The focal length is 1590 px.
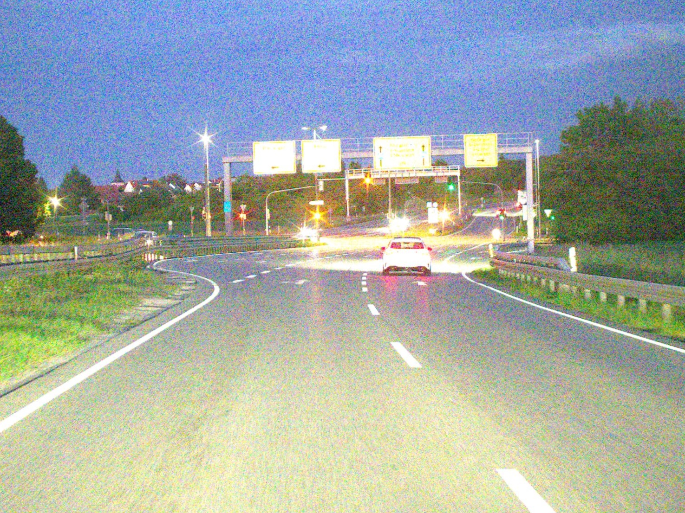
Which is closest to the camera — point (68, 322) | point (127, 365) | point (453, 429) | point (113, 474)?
point (113, 474)

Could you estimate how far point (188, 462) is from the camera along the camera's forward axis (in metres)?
10.3

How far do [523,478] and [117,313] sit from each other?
19124 mm

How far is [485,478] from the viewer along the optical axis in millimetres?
9773

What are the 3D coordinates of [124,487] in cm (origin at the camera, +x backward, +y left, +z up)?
(-938, 129, -136)

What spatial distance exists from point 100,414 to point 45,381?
3.15 meters

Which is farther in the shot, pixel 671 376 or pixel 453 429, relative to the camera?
pixel 671 376

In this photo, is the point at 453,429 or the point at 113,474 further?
the point at 453,429

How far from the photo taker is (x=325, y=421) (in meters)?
12.6

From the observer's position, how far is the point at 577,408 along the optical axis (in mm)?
13503

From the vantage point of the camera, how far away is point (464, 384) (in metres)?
15.5

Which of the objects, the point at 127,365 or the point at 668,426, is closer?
the point at 668,426

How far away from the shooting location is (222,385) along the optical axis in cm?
1549

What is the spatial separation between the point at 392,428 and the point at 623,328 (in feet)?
44.0

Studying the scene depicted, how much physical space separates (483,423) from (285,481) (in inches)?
124

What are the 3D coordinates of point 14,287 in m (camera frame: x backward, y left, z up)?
(-31.99, 6.62, -0.62)

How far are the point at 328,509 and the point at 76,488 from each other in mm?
1625

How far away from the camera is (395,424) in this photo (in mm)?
12389

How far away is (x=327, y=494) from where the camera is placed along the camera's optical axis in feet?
29.9

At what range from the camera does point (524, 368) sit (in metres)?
17.4

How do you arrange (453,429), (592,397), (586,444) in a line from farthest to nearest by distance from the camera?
(592,397) → (453,429) → (586,444)

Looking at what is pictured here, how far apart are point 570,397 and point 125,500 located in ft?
21.4

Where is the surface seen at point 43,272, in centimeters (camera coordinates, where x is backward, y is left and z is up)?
(-3723, 701, -39)
